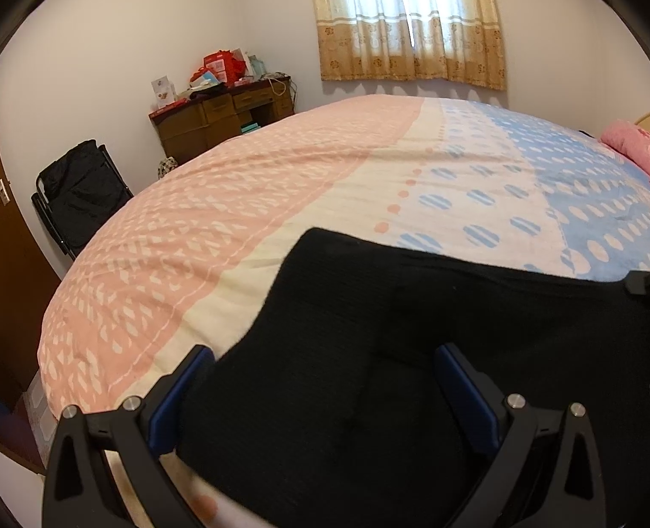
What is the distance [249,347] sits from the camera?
0.313 feet

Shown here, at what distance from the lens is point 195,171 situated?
32.3 centimetres

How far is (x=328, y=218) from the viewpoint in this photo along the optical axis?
0.628 feet

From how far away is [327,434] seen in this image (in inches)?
3.03

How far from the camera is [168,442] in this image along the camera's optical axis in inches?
2.31

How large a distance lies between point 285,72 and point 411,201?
2484mm

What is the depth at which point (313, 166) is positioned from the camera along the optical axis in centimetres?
28.4

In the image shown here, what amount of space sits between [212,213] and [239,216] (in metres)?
0.033

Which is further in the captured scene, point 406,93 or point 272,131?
point 406,93

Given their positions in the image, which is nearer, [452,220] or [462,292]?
[462,292]

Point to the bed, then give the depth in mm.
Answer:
(287, 204), 213 mm

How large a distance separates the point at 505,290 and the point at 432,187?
152 millimetres

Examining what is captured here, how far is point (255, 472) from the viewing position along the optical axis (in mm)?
64

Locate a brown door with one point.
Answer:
(2, 221)

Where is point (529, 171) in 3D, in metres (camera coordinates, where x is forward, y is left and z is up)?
(0.260, -0.280, 0.130)

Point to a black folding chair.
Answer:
(83, 191)

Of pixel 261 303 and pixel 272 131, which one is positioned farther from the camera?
pixel 272 131

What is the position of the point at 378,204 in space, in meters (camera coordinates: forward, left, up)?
(0.207, -0.044, 0.049)

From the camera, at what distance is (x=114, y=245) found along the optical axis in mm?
200

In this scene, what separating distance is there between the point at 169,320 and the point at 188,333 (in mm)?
18

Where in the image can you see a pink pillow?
(641, 153)
